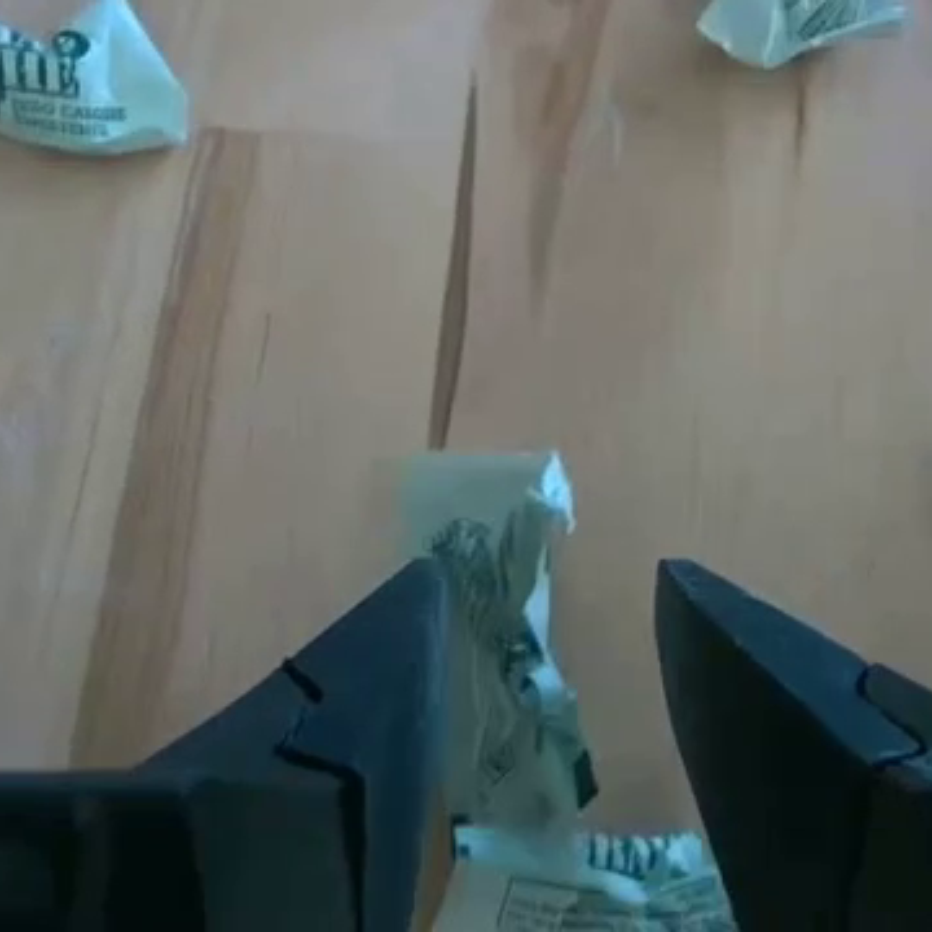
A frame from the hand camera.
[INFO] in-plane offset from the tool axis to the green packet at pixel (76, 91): 0.075 m left; 0.064 m up
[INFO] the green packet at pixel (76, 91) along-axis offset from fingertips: 0.046 m
